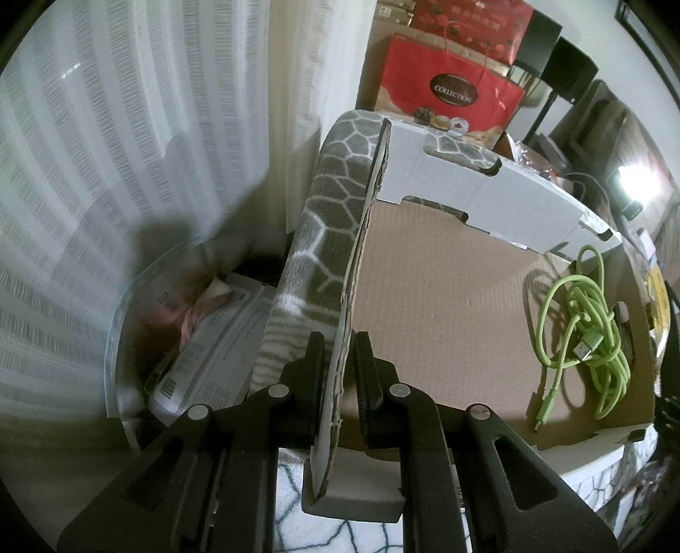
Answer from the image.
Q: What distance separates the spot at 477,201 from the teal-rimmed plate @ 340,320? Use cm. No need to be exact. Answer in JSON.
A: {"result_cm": null}
Q: Which one's nearer, the spot at 502,342 or the spot at 330,103? Answer in JSON.
A: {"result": "spot at 502,342"}
Q: What's the difference between how far the spot at 377,241 is and how far the spot at 463,334 is from the camera? Use cm. No need to be exact. Answer in JSON.
A: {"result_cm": 2}
Q: Find the open cardboard box and give the pixel. Answer in JSON.
A: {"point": [446, 298]}
